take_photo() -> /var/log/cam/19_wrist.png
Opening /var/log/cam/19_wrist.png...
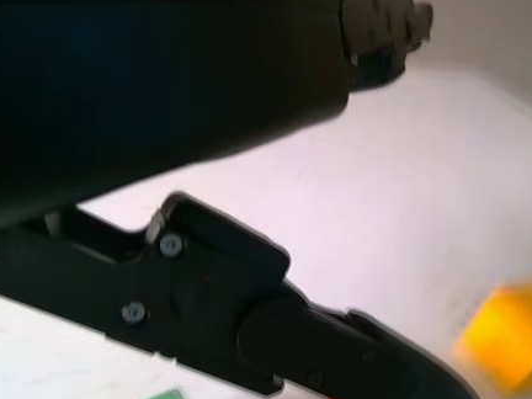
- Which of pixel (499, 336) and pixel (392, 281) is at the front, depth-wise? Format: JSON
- {"answer": "pixel (499, 336)"}
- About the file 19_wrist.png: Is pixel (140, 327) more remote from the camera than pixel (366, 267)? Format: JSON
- {"answer": false}
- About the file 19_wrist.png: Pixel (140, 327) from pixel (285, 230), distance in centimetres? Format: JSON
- {"answer_cm": 24.2}
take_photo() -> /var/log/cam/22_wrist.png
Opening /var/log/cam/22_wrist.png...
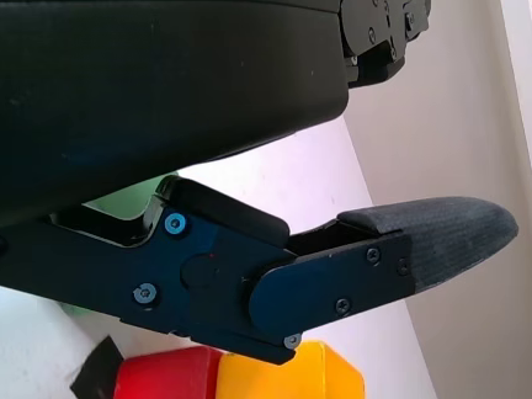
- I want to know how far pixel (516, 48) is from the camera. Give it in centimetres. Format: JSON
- {"answer_cm": 55.4}
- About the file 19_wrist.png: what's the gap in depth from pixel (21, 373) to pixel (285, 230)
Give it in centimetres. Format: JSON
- {"answer_cm": 10.4}
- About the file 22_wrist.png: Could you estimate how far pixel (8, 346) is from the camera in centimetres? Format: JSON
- {"answer_cm": 16.8}
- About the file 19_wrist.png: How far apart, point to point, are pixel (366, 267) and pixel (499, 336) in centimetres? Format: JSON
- {"answer_cm": 9.2}
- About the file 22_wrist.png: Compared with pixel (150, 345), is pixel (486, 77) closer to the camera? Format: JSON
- {"answer": false}
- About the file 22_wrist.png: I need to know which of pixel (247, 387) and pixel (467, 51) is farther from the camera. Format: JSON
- {"answer": "pixel (467, 51)"}
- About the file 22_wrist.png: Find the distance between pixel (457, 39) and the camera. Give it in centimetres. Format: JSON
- {"answer_cm": 59.2}
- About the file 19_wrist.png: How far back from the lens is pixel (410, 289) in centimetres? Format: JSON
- {"answer_cm": 31.2}
